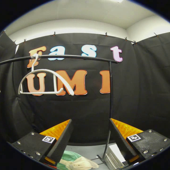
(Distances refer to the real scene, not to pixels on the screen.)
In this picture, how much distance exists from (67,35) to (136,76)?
127.1cm

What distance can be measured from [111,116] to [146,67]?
106.4 cm

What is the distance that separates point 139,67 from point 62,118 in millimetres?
1436

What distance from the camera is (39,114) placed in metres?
0.818

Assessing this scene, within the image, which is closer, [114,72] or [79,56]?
[79,56]

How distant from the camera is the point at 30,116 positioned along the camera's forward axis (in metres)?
0.794

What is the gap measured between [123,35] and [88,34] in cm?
75.6

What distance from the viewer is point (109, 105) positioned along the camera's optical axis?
2.918 feet

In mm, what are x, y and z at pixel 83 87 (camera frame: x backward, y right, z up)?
(-865, -18, -32)

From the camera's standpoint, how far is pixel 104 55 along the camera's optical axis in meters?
0.908

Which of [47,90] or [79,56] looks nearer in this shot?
[79,56]

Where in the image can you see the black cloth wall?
[162, 77]

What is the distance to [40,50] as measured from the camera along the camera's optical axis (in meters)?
0.816

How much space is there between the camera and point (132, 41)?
3.453 ft

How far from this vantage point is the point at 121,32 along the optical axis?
1.051 metres

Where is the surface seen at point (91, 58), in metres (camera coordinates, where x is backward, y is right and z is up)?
(-0.380, 0.034, 0.161)

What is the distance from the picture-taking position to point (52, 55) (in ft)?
1.010

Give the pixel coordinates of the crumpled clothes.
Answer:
(74, 163)
